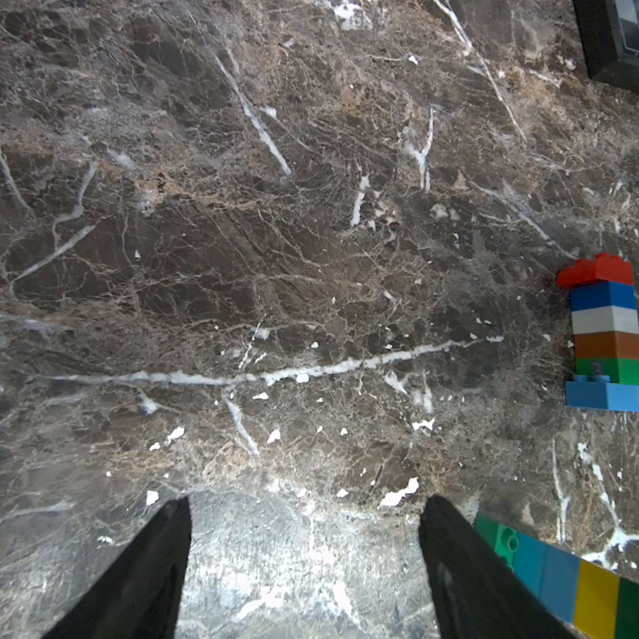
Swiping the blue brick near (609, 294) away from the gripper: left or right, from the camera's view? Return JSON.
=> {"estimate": "right"}
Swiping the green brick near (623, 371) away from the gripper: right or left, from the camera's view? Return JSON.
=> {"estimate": "right"}
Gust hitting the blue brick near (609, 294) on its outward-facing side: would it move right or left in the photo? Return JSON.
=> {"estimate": "left"}
